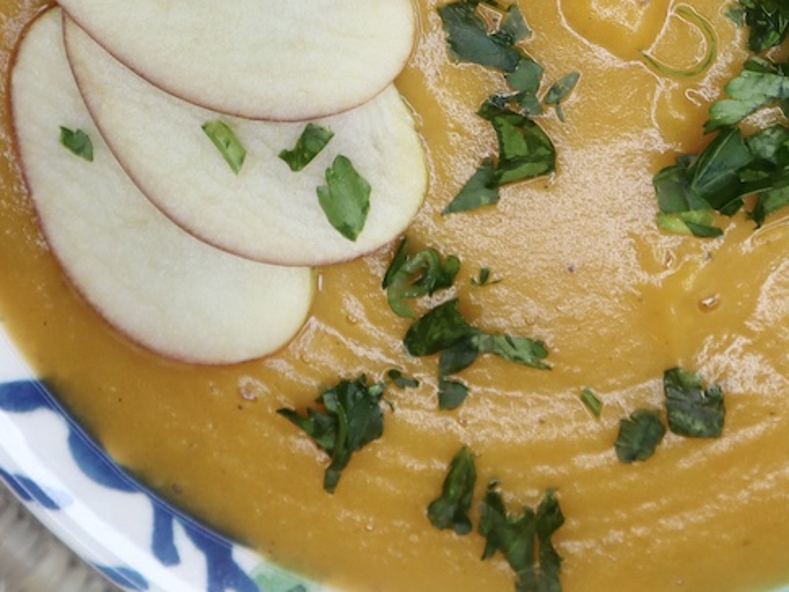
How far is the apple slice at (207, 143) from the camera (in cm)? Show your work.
Edges: (82, 100), (428, 170)
Actual span ≈ 5.5 cm
Apparent span = √((428 - 82)² + (170 - 100)²) = 353 px
Focal length ≈ 3830 px
Depth = focal length · actual span / apparent span = 3830 · 5.5 / 353 = 59.7 cm
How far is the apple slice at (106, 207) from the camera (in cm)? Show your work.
Edges: (16, 55), (291, 339)
Actual span ≈ 6.2 cm
Apparent span = √((291 - 16)² + (339 - 55)²) = 395 px
Depth = focal length · actual span / apparent span = 3830 · 6.2 / 395 = 60.1 cm
